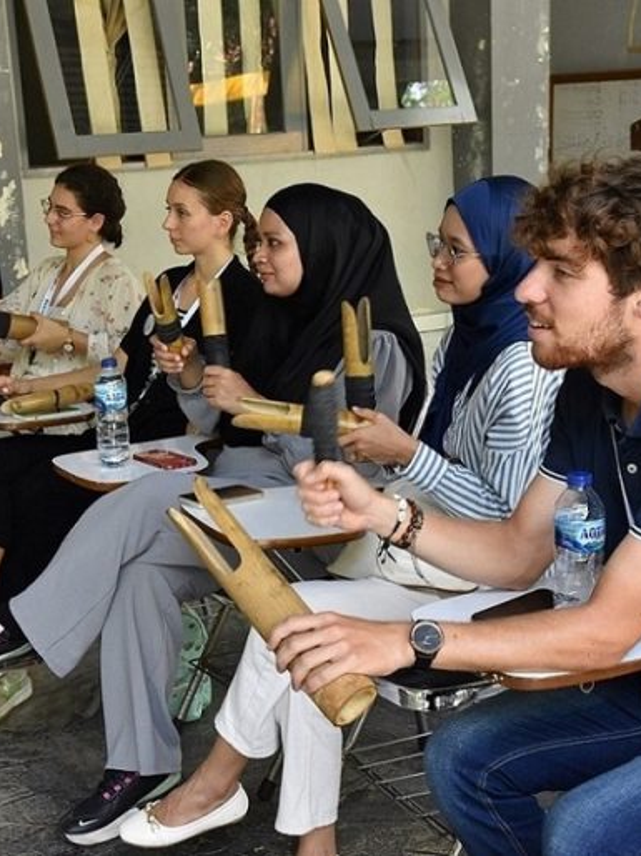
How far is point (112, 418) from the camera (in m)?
2.727
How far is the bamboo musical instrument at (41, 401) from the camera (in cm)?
297.7
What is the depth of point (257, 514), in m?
2.109
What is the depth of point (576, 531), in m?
1.722
